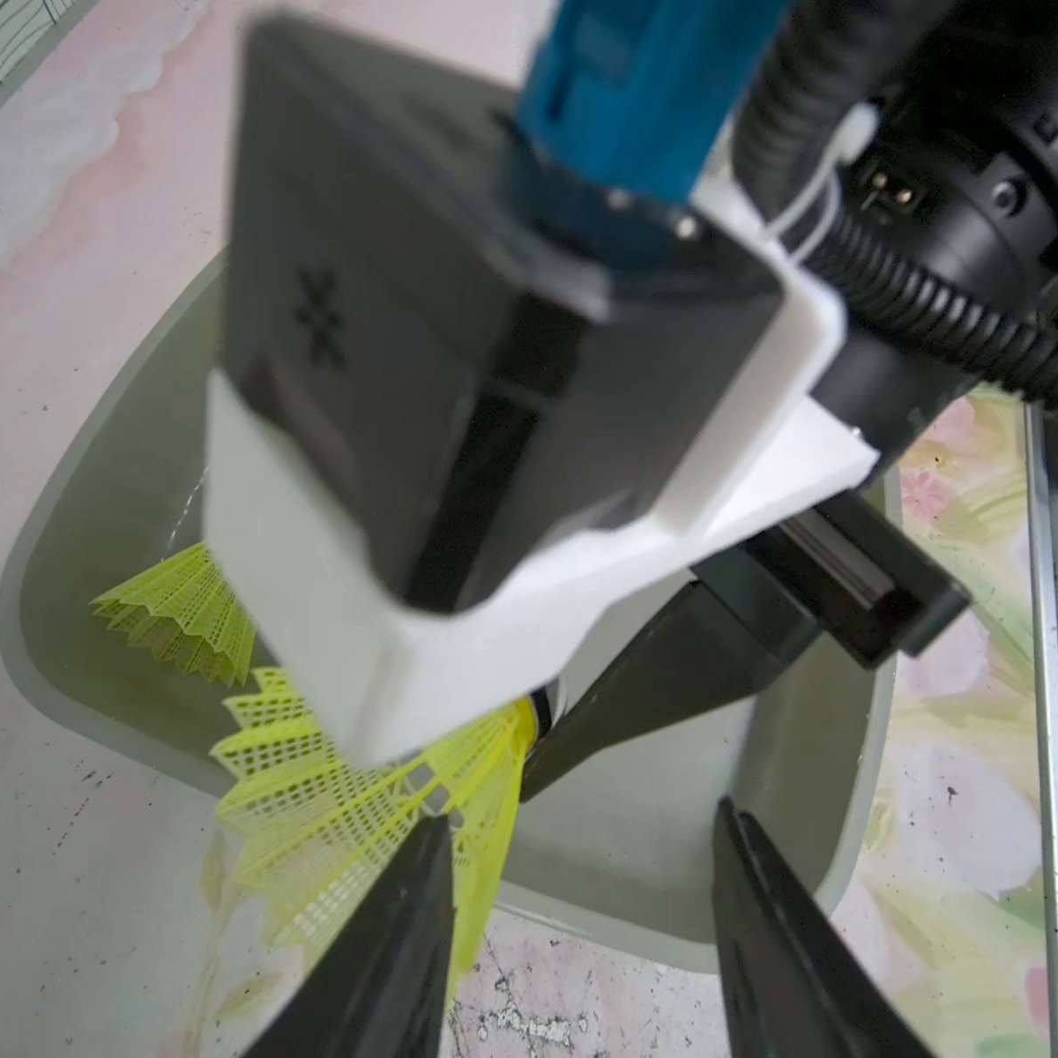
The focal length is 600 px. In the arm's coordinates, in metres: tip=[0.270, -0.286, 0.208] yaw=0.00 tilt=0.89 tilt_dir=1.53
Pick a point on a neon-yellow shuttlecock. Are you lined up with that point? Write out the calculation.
Neon-yellow shuttlecock: at (175, 611)
Going straight down, the gripper lands at: (564, 817)
Gap right in the image ≈ -0.157 m
Gap up in the image ≈ 0.071 m
Image right, in the arm's axes = (cos(yaw), sin(yaw)) = (cos(0.00), sin(0.00)) = (1.000, 0.000)
Image up, in the arm's axes = (-sin(yaw), cos(yaw)) = (0.000, 1.000)
Move = gap right × image right + gap up × image up = -0.157 × (1.000, 0.000) + 0.071 × (0.000, 1.000) = (-0.157, 0.071) m
Goal = tip + move = (0.270, -0.286) + (-0.157, 0.071) = (0.113, -0.215) m
Length of the move = √((-0.157)² + 0.071²) = 0.172 m
Lined up (within 0.02 m)? 0.172 ≥ 0.02, so no
